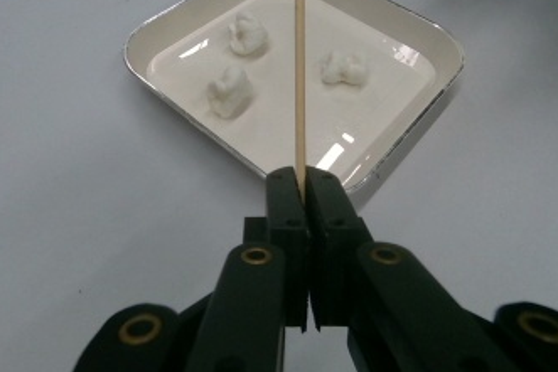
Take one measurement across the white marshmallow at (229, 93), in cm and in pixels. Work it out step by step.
Actual span ≈ 2.4 cm
Endpoints: (211, 110), (247, 79)
Apparent span = √((247 - 211)² + (110 - 79)²) = 48 px
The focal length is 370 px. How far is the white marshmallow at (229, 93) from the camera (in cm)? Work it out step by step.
Depth = focal length × actual span / apparent span = 370 × 2.4 / 48 = 18.5 cm
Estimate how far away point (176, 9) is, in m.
0.214
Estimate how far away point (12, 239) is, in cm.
15.6
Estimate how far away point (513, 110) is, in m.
0.209
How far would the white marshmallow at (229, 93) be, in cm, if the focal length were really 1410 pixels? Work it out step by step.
Depth = focal length × actual span / apparent span = 1410 × 2.4 / 48 = 70.5 cm
